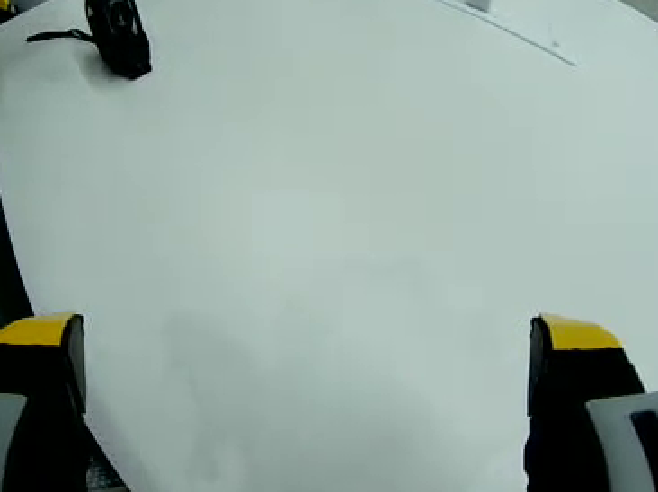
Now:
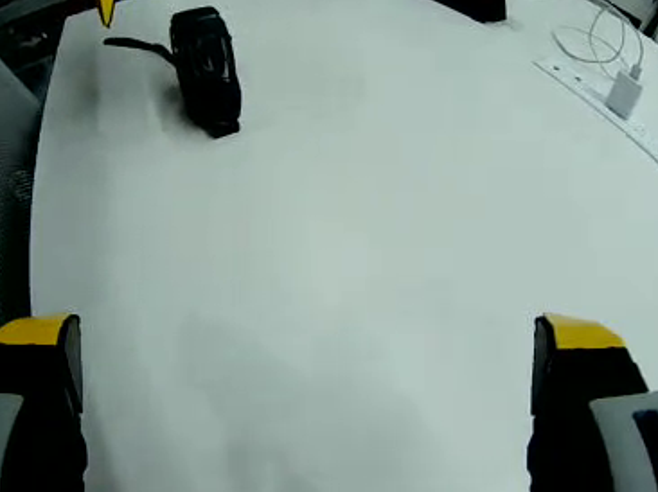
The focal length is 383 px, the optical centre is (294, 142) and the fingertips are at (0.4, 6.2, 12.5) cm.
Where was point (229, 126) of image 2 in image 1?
[143, 67]
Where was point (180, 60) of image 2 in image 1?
[97, 23]
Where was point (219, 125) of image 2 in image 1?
[135, 67]
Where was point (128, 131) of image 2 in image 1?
[62, 94]
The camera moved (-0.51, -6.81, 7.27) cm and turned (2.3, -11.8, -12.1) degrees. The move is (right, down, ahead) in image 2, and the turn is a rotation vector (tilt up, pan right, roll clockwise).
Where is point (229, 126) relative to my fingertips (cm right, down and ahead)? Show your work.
In image 1: (143, 67)
Lens distortion: too large to triangulate
Estimated depth ≈ 30.7 cm
Right of the camera = (x − centre x) × depth ÷ focal length = (229 − 294) × 30.7 ÷ 383 = -5.2 cm
Down from the camera = (y − centre y) × depth ÷ focal length = (126 − 142) × 30.7 ÷ 383 = -1.3 cm
From the fingertips = (right, down, depth) − fingertips = (-5.2, -1.3, 30.7) − (0.4, 6.2, 12.5) = (-5.6, -7.5, 18.2) cm
Between the fingers? no
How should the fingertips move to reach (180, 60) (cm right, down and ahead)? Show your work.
In image 1: (97, 23)
Lens distortion: too large to triangulate
Estimated depth ≈ 29.0 cm
Right of the camera ≈ -9.1 cm
Down from the camera ≈ -6.6 cm
From the fingertips = (right, down, depth) − fingertips = (-9.1, -6.6, 29.0) − (0.4, 6.2, 12.5) = (-9.5, -12.8, 16.5) cm
Between the fingers? no
